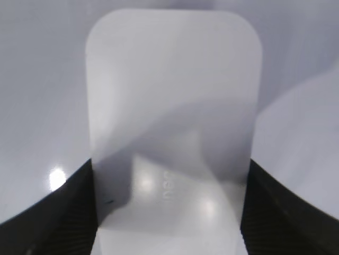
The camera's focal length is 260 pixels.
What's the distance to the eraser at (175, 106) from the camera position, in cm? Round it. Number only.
10
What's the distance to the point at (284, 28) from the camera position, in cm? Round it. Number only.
14
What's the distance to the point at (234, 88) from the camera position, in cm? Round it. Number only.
9
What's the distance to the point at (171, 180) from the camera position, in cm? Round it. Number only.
10
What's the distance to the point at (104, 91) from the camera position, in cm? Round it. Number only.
9
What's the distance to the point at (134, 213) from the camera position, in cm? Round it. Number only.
11
